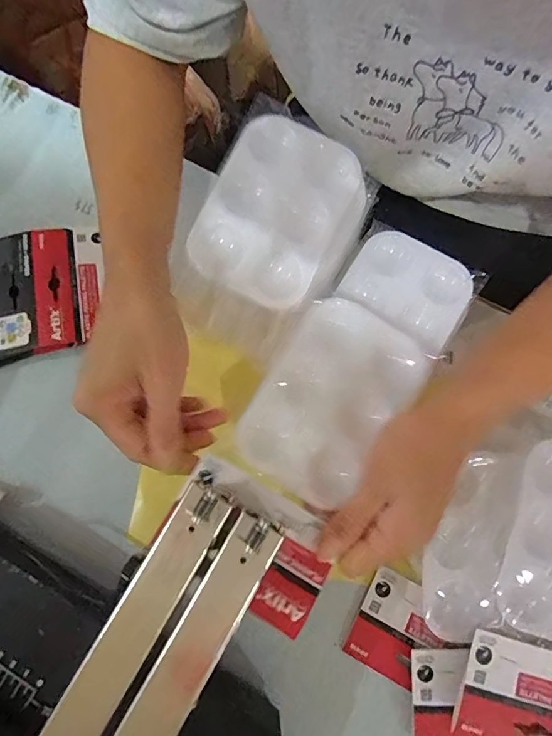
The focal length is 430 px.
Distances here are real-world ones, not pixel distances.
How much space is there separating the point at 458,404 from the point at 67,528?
28.7cm

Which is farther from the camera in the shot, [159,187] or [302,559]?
[159,187]

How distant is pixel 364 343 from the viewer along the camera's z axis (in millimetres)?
284

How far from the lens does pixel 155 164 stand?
0.937ft

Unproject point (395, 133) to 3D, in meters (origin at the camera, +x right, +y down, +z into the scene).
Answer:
(0.078, -0.153, 0.283)

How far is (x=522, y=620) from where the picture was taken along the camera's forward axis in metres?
0.273

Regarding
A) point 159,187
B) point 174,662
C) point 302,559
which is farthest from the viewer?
point 159,187

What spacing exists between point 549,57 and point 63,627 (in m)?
0.417

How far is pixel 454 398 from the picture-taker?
0.850ft

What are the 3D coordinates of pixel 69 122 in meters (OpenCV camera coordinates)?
(-0.195, -0.232, 0.408)

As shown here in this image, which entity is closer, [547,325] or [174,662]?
[174,662]

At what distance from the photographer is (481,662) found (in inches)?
10.70

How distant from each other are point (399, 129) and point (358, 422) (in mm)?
190

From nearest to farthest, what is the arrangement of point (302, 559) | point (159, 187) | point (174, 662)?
point (174, 662) < point (302, 559) < point (159, 187)

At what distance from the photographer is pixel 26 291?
13.47 inches

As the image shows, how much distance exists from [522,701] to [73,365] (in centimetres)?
38.7

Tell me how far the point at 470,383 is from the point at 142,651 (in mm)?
229

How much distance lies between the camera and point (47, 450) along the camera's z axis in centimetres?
33.7

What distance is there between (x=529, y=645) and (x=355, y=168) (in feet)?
1.078

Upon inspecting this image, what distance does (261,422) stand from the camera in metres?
0.270

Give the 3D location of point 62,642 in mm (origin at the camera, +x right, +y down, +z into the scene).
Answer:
(-129, 167, 262)

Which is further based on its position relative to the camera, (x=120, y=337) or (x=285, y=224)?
(x=285, y=224)

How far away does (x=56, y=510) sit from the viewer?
0.325m
